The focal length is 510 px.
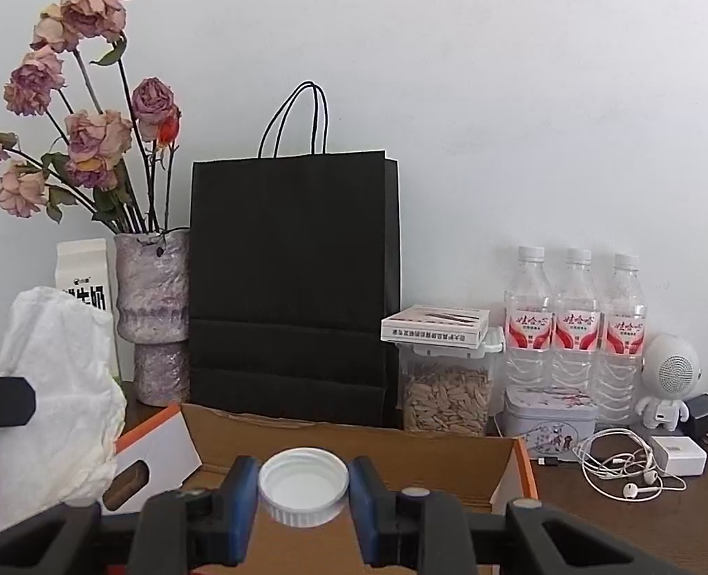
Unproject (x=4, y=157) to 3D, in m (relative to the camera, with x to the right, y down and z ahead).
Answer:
(-0.506, -0.210, 0.618)

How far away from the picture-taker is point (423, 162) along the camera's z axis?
0.653m

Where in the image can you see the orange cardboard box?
[508,475]

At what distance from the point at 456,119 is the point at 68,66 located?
65.6 cm

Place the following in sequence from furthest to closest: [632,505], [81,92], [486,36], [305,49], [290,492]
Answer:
[81,92] → [305,49] → [486,36] → [632,505] → [290,492]

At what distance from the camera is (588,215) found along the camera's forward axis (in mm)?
611

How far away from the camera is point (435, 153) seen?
25.50 inches

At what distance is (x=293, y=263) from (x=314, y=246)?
0.109ft

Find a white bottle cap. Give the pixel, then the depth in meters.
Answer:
(303, 483), 0.133 meters

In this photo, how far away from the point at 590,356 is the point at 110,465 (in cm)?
55.1

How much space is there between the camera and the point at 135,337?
63.6cm

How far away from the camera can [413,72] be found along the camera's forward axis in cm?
64.0

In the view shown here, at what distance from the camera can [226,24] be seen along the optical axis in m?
0.687

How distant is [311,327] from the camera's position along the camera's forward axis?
1.952 ft

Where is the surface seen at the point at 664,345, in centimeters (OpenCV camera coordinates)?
(39.2, 6.0, 55.9)

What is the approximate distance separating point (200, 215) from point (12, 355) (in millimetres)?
466

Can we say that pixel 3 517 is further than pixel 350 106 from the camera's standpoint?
No

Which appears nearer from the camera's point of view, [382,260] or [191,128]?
[382,260]

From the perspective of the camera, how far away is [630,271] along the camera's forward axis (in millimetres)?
576
